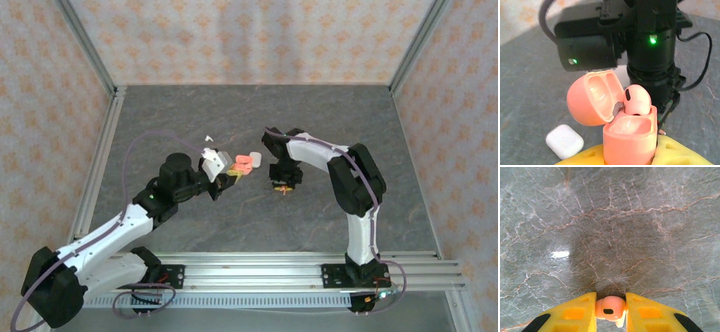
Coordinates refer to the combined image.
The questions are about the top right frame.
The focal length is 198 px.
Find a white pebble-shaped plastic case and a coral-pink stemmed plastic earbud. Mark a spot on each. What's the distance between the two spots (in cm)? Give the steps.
White pebble-shaped plastic case: pixel (565, 141), depth ~ 31.1 cm
Coral-pink stemmed plastic earbud: pixel (636, 100), depth ~ 10.3 cm
Offset across the image ~ 13.4 cm
Depth offset = 31.1 - 10.3 = 20.8 cm
Distance = sqrt(offset across the image**2 + depth offset**2) = sqrt(13.4**2 + 20.8**2) = 24.7 cm
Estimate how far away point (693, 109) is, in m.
0.372
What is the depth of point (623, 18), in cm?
18.2
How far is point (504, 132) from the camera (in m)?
0.347
